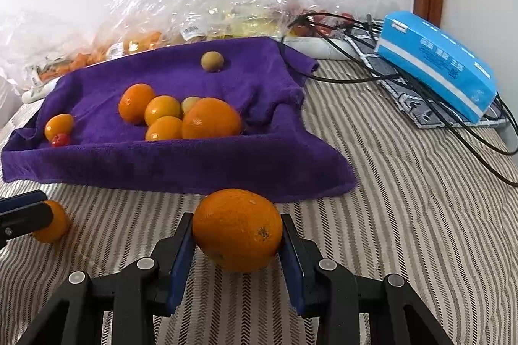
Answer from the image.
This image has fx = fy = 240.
Query: How wide must the gripper open to fit around the larger orange?
1: 6 centimeters 2: 4 centimeters 3: 2 centimeters 4: 3 centimeters
Result: 2
Query: Estimate the true distance between the purple towel-lined tray @ (171, 163) and the larger orange @ (237, 230).
1: 14 centimeters 2: 45 centimeters 3: 8 centimeters 4: 25 centimeters
Result: 3
